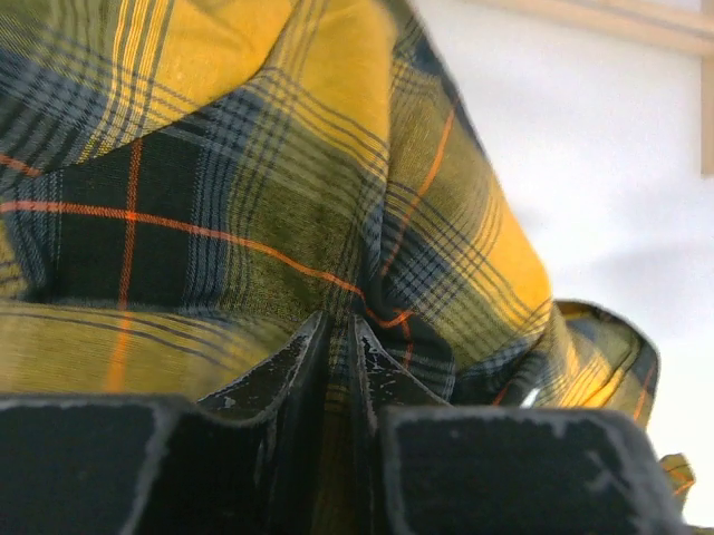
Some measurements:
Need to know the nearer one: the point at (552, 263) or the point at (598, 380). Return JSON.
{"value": "point at (598, 380)"}

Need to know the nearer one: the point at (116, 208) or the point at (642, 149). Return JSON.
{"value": "point at (116, 208)"}

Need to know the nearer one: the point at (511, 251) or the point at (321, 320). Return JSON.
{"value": "point at (321, 320)"}

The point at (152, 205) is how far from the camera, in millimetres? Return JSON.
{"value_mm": 181}

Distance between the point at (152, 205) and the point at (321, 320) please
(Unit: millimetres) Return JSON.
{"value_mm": 99}

